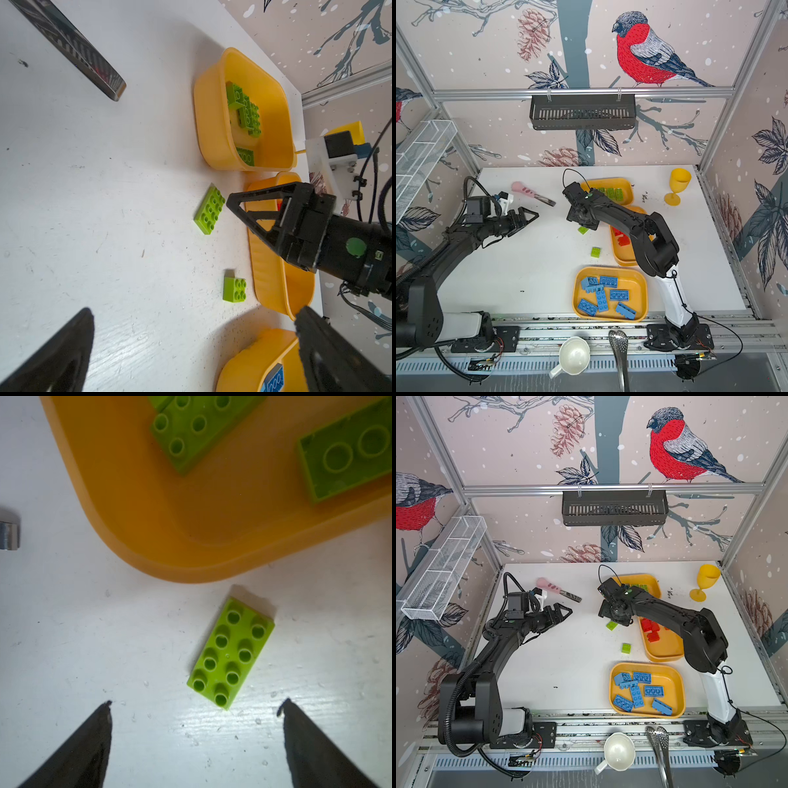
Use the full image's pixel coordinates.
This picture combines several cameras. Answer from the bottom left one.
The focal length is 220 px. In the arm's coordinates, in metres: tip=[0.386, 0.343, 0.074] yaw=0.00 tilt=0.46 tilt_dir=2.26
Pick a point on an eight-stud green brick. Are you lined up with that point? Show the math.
Eight-stud green brick: pixel (231, 654)
Spot straight below the gripper: (219, 662)
Offset right in the image ≈ 0.007 m
Offset up in the image ≈ 0.006 m
Image right, in the arm's axes = (cos(yaw), sin(yaw)) = (cos(0.00), sin(0.00)) = (1.000, 0.000)
Image up, in the arm's axes = (-sin(yaw), cos(yaw)) = (0.000, 1.000)
Move = offset right * image right + offset up * image up = 0.007 * (1.000, 0.000) + 0.006 * (0.000, 1.000) = (0.007, 0.006) m
Target = tip + move = (0.386, 0.343) + (0.007, 0.006) = (0.393, 0.349) m
Length of the move = sqrt(0.007^2 + 0.006^2) = 0.009 m
Lined up (within 0.02 m)? 0.009 < 0.02, so yes
